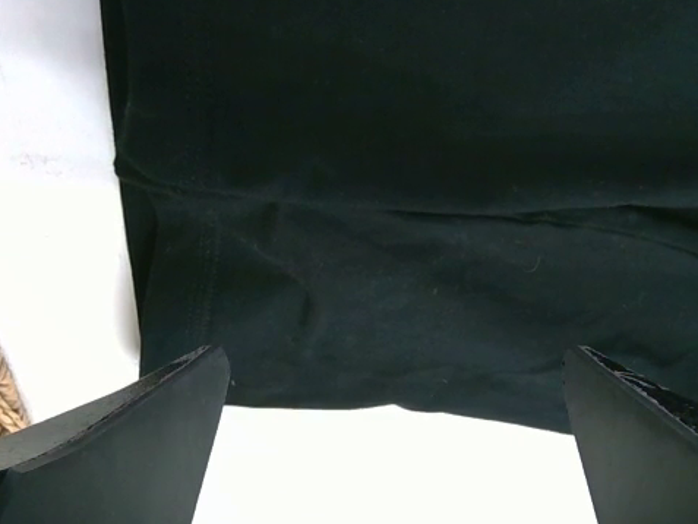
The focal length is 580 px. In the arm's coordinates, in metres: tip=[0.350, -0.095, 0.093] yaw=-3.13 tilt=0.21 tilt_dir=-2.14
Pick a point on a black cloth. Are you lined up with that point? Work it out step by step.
Black cloth: pixel (482, 152)
Spot straight below the gripper: (373, 219)
Gap right in the image: about 0.037 m
Gap up in the image: about 0.021 m
Image right, in the arm's axes = (cos(yaw), sin(yaw)) = (cos(-3.13), sin(-3.13)) = (-1.000, -0.012)
Image up, in the arm's axes = (-sin(yaw), cos(yaw)) = (0.012, -1.000)
Move = gap right * image right + gap up * image up = 0.037 * (-1.000, -0.012) + 0.021 * (0.012, -1.000) = (-0.037, -0.021) m
Goal = tip + move = (0.350, -0.095) + (-0.037, -0.021) = (0.313, -0.116) m
Distance to move = sqrt((-0.037)^2 + (-0.021)^2) = 0.043 m
Lined up (within 0.02 m)? 0.043 >= 0.02, so no
